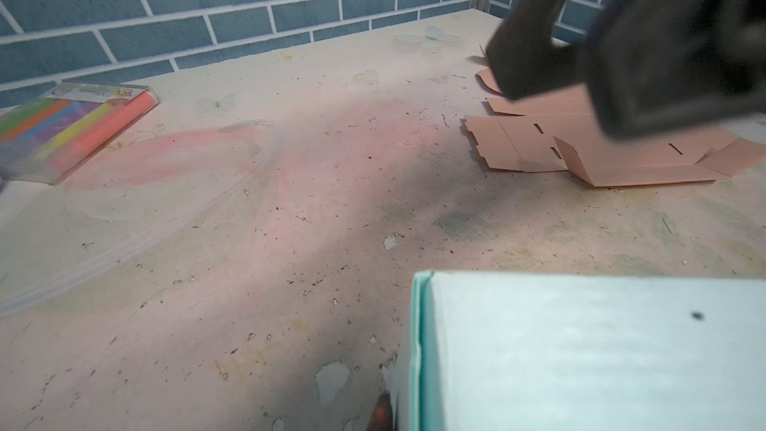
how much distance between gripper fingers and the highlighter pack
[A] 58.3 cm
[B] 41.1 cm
B
